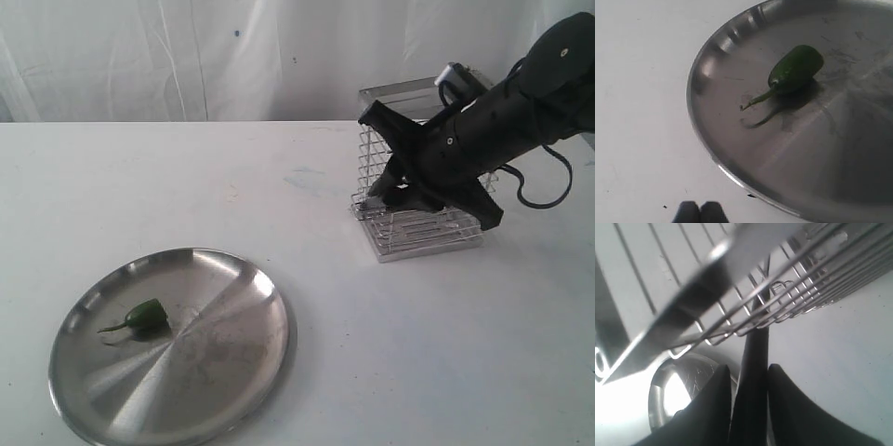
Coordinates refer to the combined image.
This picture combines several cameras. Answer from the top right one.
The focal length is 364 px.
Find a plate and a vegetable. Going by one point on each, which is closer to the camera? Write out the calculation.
Plate: pixel (830, 171), depth ≈ 24.6 cm
Vegetable: pixel (797, 67), depth ≈ 28.7 cm
Depths: 24.6 < 28.7
Answer: plate
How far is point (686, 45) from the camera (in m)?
0.368
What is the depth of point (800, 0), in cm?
36.5
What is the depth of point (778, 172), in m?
0.251
